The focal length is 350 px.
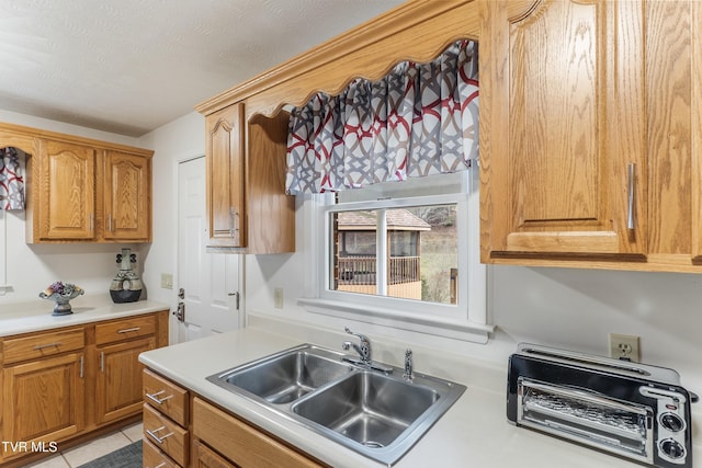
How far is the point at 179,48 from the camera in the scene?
69.2 inches

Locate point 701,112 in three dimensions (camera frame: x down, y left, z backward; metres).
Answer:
(-0.24, -0.70, -0.71)

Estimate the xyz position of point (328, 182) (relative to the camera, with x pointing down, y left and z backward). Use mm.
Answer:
(-252, 110, -1729)

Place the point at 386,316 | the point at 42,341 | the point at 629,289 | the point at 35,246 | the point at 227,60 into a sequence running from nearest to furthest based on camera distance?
the point at 629,289, the point at 386,316, the point at 227,60, the point at 42,341, the point at 35,246

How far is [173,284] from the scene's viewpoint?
283cm

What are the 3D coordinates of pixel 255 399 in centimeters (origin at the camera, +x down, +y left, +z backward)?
(58, 33, -123)

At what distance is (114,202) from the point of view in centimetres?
286

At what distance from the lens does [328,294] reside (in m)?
1.94

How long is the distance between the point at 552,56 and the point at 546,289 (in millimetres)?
728

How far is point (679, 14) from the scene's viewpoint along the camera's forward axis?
73cm

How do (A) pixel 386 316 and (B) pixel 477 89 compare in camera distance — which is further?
(A) pixel 386 316

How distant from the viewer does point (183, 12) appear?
147 centimetres

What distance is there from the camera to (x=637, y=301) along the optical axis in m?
1.06

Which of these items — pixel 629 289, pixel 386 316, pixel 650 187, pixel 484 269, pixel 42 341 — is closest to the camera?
pixel 650 187

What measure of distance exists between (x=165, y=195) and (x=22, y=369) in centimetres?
147

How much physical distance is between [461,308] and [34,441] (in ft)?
9.01

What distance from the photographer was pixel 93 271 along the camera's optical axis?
3.05 meters

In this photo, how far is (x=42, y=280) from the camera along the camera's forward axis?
276 cm

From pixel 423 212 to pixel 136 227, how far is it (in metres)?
2.55

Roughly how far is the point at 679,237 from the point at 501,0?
2.38 ft

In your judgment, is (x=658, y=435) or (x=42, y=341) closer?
(x=658, y=435)

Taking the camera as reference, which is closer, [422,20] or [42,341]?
[422,20]

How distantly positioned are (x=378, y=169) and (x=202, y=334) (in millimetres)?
1929
